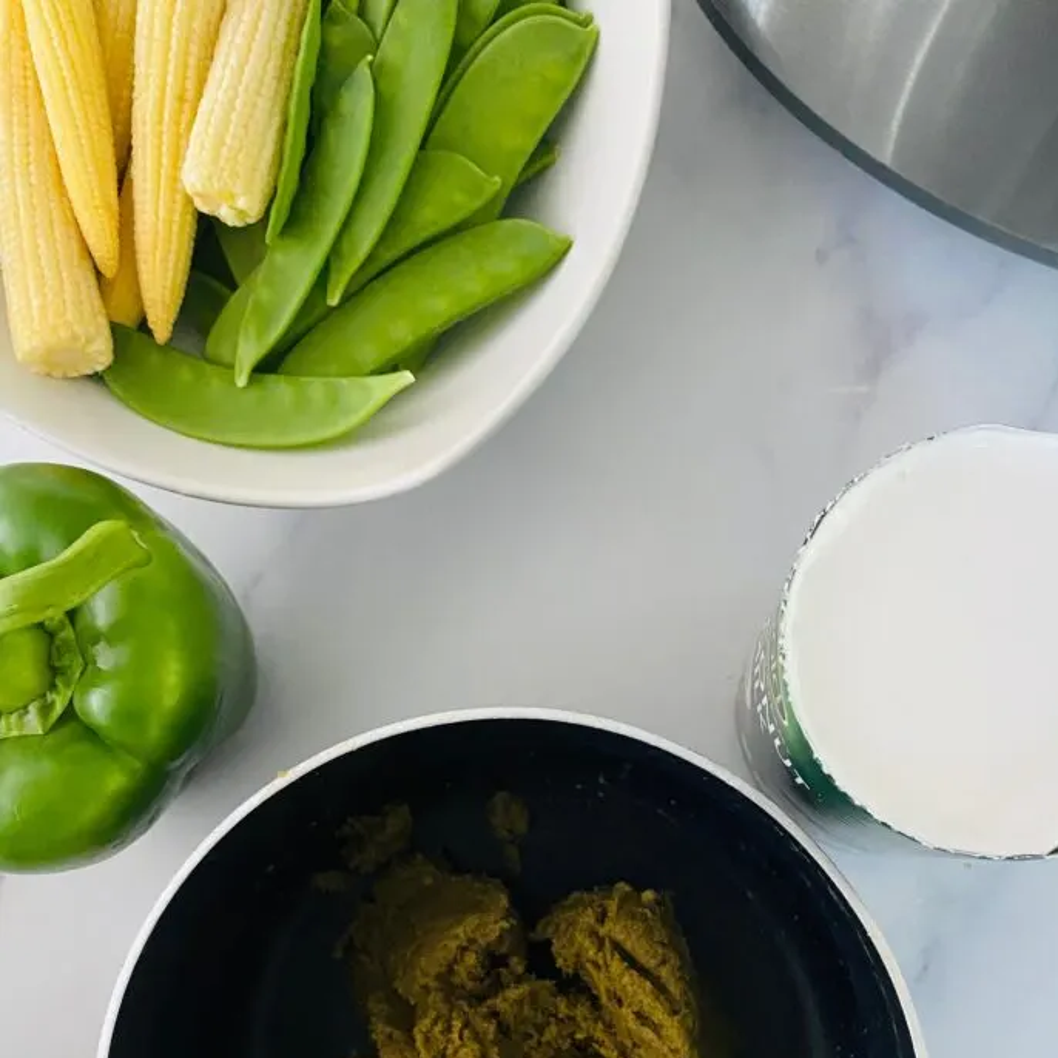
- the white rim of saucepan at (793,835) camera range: 414 mm.
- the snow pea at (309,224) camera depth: 436 mm.
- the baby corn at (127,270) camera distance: 440 mm.
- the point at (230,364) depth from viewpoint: 442 mm.
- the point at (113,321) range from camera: 442 mm.
